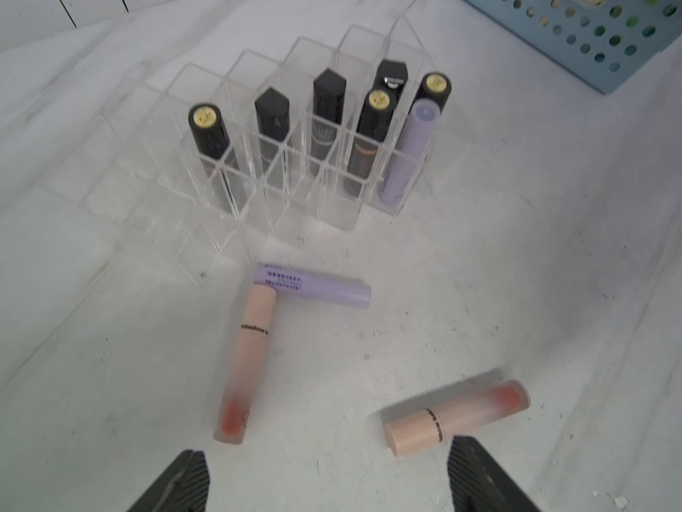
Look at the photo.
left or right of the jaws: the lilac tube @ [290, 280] left
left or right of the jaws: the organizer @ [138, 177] left
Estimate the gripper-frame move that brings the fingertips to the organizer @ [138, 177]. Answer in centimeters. left 12.9cm, up 3.8cm and forward 19.1cm
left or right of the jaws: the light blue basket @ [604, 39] right
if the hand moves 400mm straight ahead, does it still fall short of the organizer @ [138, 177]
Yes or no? no
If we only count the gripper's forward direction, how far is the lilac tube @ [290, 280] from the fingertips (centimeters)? 13.4cm
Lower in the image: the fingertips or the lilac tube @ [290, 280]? the fingertips
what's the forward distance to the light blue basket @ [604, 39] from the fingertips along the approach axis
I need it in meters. 0.266m
